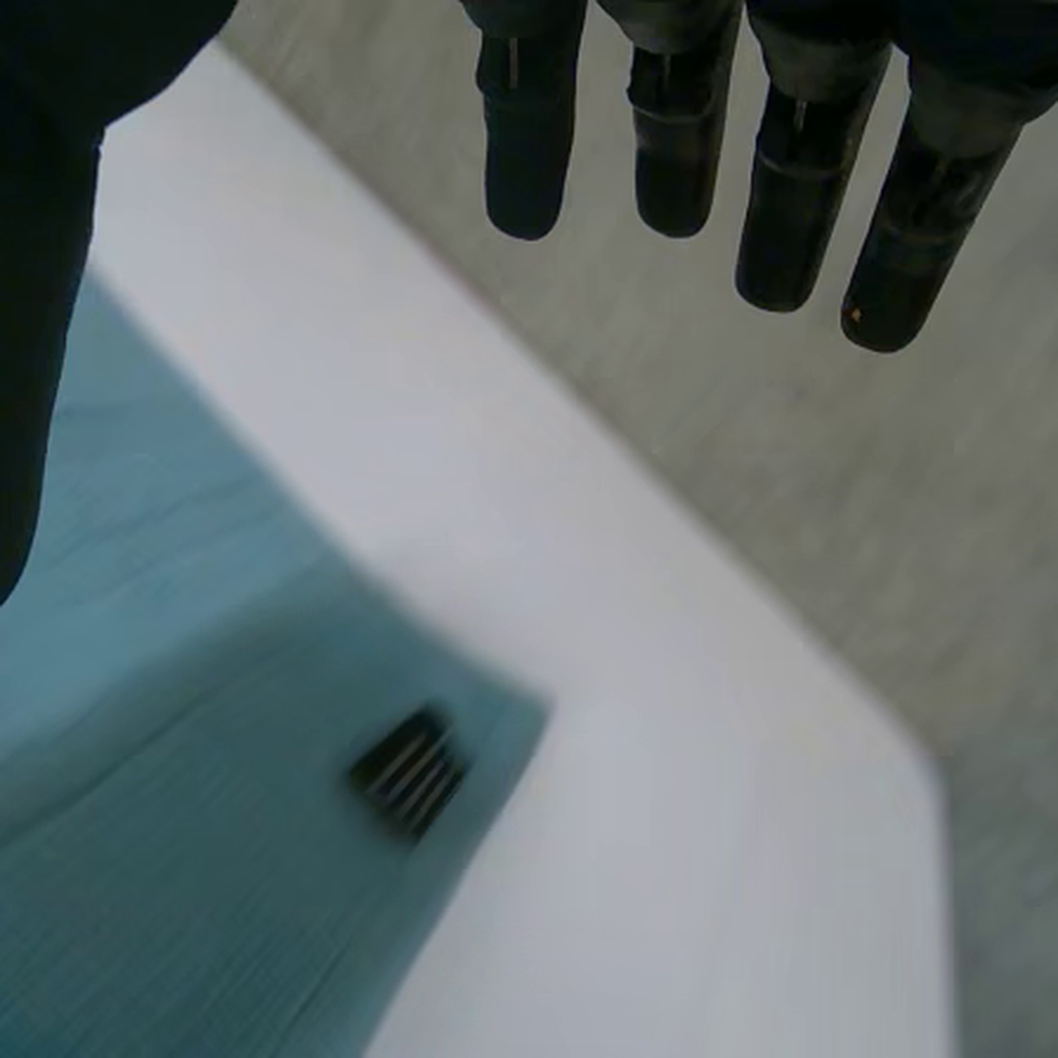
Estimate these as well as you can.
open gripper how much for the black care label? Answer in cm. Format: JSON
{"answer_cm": 3}
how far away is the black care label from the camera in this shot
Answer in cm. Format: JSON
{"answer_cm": 30}
